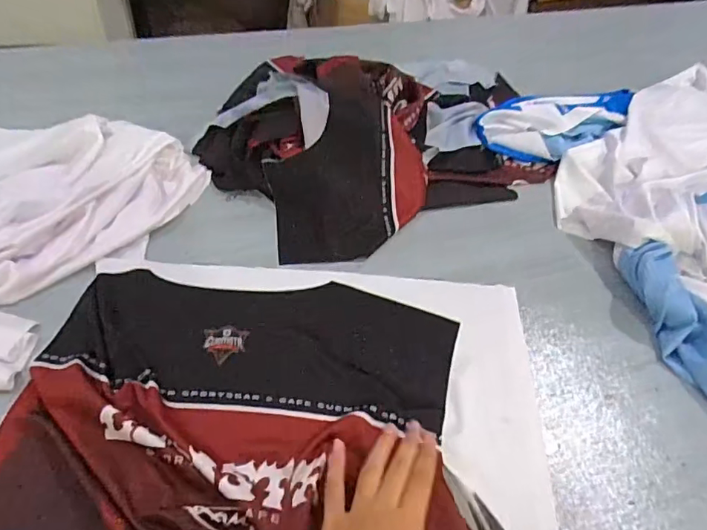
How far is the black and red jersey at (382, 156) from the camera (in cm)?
68.6
